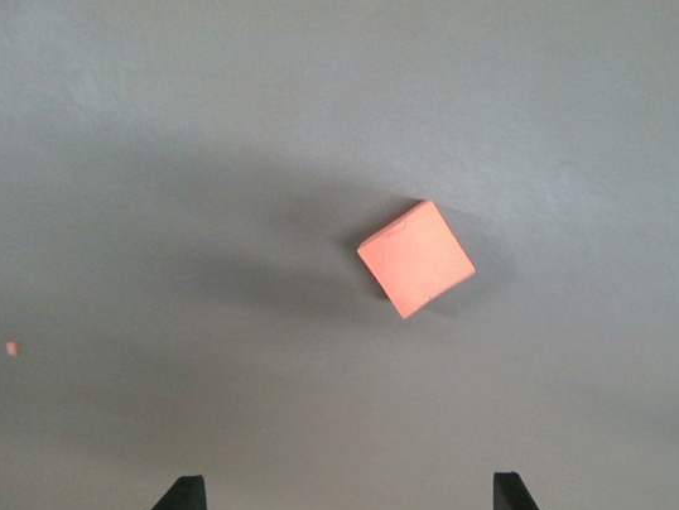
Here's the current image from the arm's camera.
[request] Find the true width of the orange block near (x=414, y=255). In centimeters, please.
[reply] around 6.2 cm
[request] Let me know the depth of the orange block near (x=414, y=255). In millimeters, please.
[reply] around 347 mm
